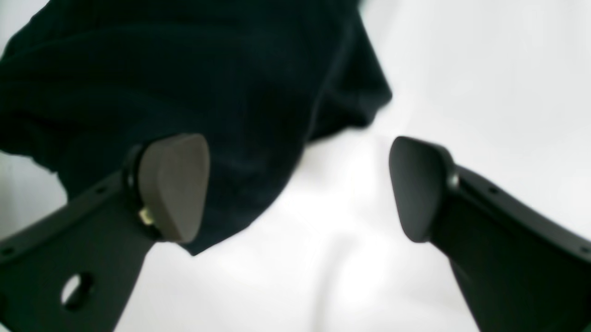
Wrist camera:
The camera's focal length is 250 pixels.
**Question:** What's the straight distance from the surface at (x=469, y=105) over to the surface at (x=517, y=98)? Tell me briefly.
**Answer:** Between the surface at (x=469, y=105) and the surface at (x=517, y=98), the distance is 0.8 inches.

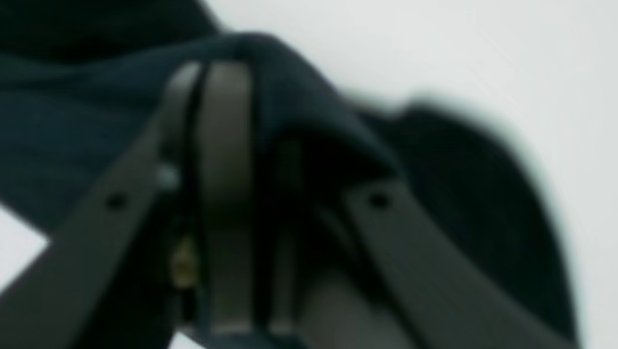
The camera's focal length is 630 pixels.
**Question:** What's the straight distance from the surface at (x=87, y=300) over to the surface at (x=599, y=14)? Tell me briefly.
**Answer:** Between the surface at (x=87, y=300) and the surface at (x=599, y=14), the distance is 13.7 inches.

